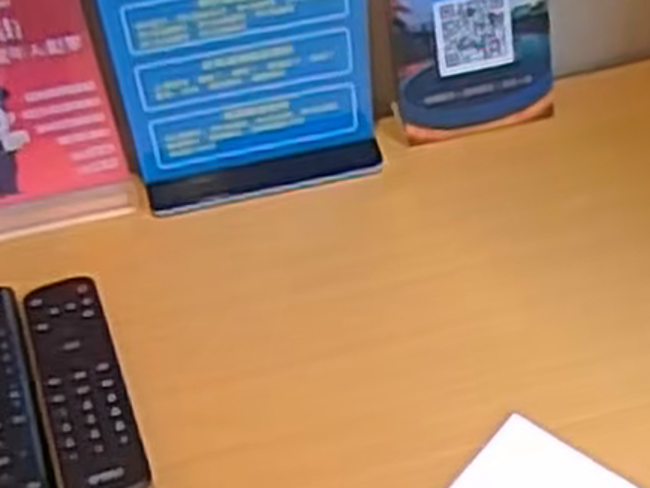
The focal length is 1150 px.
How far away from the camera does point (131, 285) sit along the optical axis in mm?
671

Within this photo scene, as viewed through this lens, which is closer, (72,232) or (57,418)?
(57,418)

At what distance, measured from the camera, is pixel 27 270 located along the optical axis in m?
0.687

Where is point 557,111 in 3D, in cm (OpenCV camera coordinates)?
(14.8, -8.4, 72.7)

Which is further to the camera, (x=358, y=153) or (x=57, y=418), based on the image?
(x=358, y=153)

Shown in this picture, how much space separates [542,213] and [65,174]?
291mm

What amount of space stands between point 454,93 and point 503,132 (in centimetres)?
4.0

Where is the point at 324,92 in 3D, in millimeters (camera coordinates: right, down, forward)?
(0, -92, 702)

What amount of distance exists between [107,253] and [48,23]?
13.8 cm

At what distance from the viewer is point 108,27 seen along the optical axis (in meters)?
0.647

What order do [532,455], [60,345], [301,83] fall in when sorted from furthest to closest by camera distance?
[301,83] → [60,345] → [532,455]

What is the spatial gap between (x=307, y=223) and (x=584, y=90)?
0.653ft

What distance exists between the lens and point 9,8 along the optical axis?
2.044 ft

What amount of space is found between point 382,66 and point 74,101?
19.4cm

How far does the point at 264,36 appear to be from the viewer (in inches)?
26.22

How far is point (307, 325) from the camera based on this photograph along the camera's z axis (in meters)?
0.661

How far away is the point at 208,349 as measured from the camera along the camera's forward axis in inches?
25.38

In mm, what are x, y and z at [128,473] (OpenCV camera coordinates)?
(-96, 112, 564)

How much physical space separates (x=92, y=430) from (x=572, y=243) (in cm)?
29.1

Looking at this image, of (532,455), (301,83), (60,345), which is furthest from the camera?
(301,83)

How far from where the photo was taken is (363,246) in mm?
692

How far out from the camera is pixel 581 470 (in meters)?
0.553
